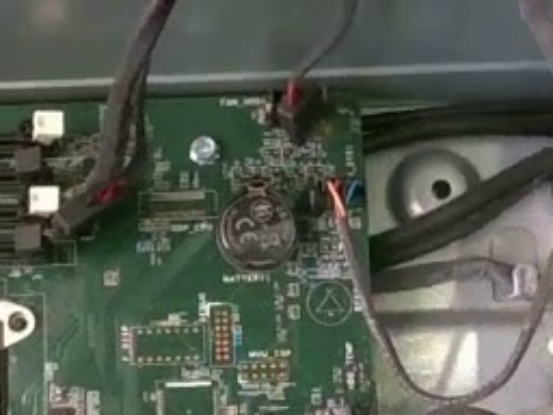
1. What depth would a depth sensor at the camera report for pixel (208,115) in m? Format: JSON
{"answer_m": 0.247}
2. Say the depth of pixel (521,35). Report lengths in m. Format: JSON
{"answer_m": 0.230}
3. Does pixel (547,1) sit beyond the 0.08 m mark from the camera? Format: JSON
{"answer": true}
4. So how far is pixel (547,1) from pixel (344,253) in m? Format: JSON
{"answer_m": 0.095}
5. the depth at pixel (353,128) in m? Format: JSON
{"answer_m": 0.248}
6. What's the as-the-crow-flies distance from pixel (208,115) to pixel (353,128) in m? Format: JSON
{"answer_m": 0.041}
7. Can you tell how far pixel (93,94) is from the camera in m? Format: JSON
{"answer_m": 0.246}
